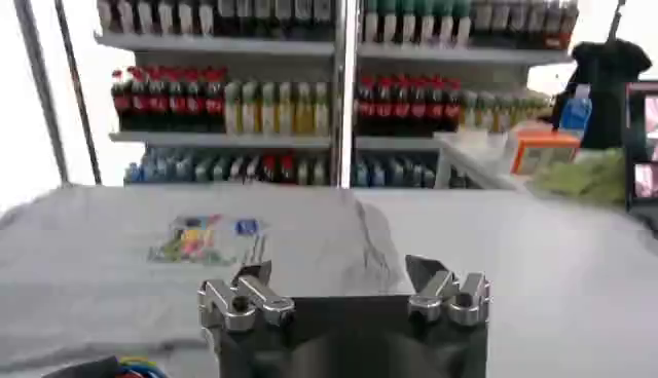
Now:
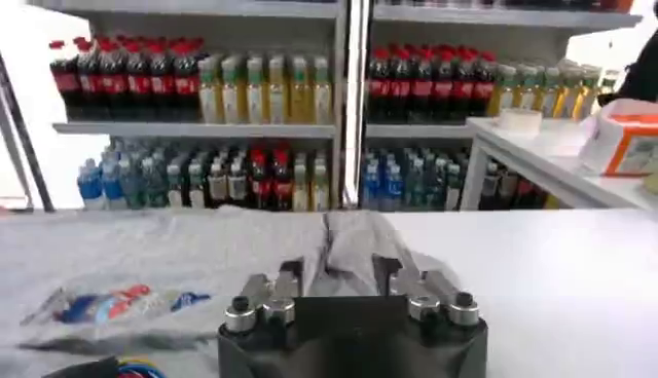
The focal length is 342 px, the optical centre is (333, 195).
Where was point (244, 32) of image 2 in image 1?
[259, 62]
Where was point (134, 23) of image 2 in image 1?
[171, 54]
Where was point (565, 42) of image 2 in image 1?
[526, 71]
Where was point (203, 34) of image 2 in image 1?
[227, 66]
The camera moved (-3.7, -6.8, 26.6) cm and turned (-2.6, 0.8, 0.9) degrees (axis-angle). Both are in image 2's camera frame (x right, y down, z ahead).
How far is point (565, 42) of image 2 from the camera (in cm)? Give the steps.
Same point in image 1: (526, 71)
Lens distortion: small
Without the rotation = (526, 71) rotated by (2.6, -0.8, -0.9) degrees = (521, 51)
Shift in x = 521 − 565 = -44 px
Pixels from centre = 521 − 333 = 188 px
Depth = (focal length × move right − pixels from centre × move ahead) ÷ shift = (342 × (-3.7) − 188 × 26.6) ÷ (-44) = (-1265.4 − 5000.8) ÷ (-44) = -6266.2 ÷ (-44) = 142.4 cm
